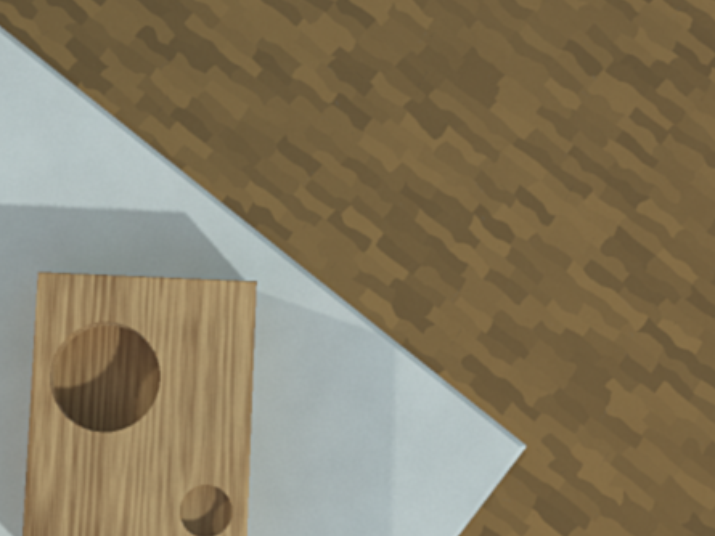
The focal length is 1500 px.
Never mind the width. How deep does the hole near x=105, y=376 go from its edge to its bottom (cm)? 1.6 cm.
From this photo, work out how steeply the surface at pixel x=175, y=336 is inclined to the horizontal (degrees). 0 deg.
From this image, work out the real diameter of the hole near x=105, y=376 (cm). 3.6 cm.
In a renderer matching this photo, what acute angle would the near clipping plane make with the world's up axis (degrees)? 81 deg.
